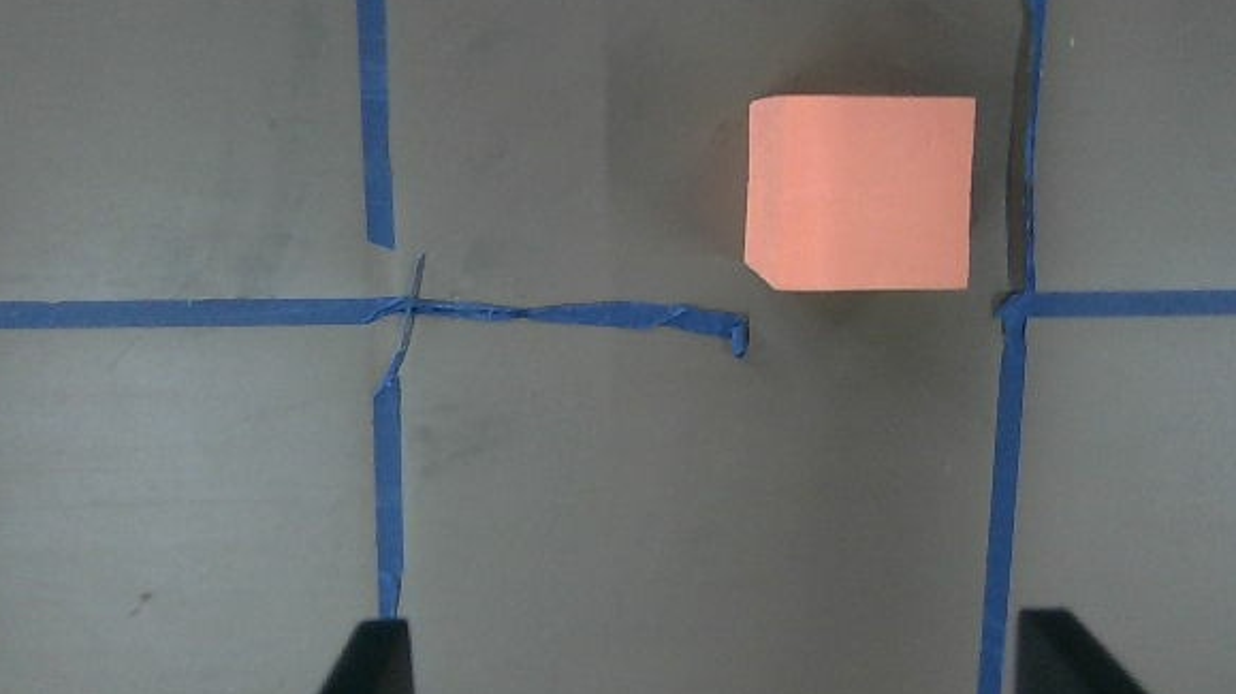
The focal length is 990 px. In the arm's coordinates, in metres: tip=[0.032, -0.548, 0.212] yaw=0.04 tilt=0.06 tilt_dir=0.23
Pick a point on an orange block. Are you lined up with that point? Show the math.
Orange block: pixel (859, 180)
Going straight down, the gripper lands at: (637, 382)
Offset right in the image: about 0.066 m
Offset up in the image: about 0.073 m
Image right, in the arm's axes = (cos(yaw), sin(yaw)) = (cos(0.04), sin(0.04)) = (0.999, 0.040)
Image up, in the arm's axes = (-sin(yaw), cos(yaw)) = (-0.040, 0.999)
Move = offset right * image right + offset up * image up = 0.066 * (0.999, 0.040) + 0.073 * (-0.040, 0.999) = (0.063, 0.076) m
Target = tip + move = (0.032, -0.548) + (0.063, 0.076) = (0.095, -0.472) m
Distance to move = sqrt(0.063^2 + 0.076^2) = 0.099 m
Lined up (within 0.02 m)? 0.099 >= 0.02, so no
